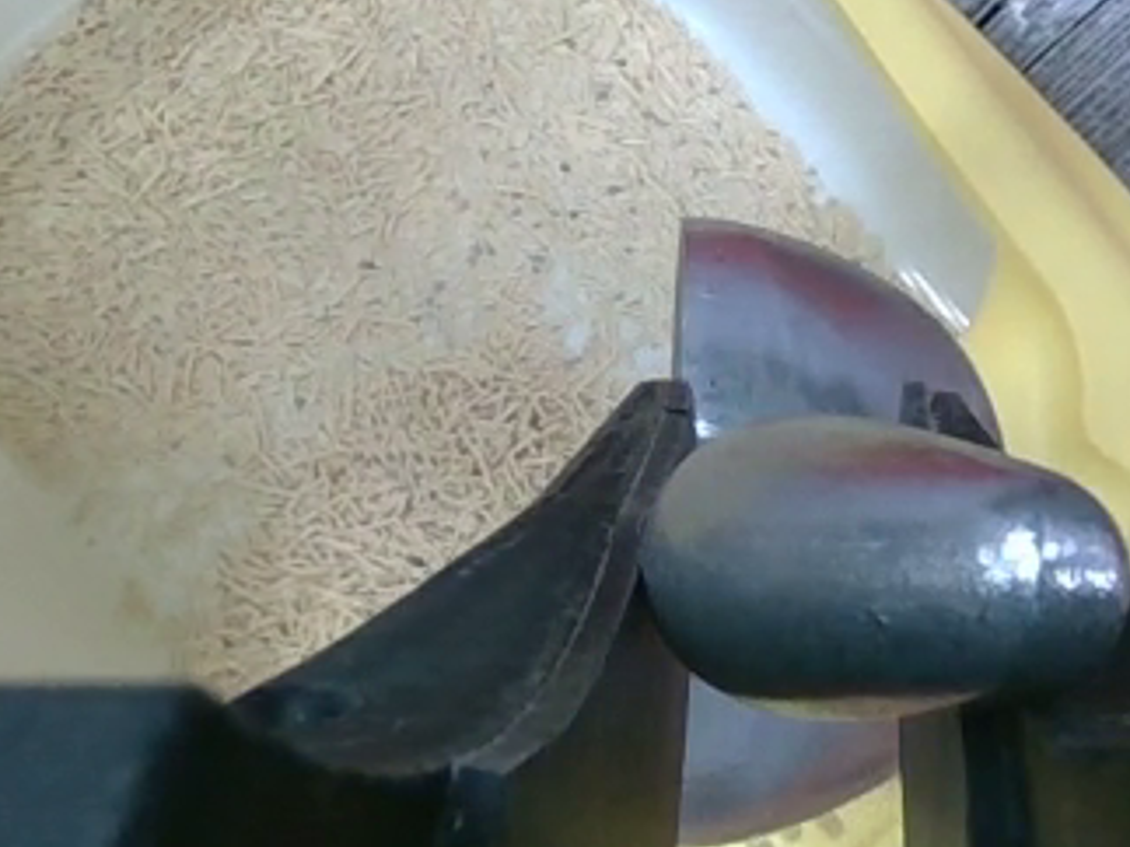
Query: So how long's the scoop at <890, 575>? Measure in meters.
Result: 0.03 m
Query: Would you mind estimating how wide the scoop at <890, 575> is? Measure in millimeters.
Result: 17 mm
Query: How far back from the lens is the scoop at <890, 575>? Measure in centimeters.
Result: 8 cm
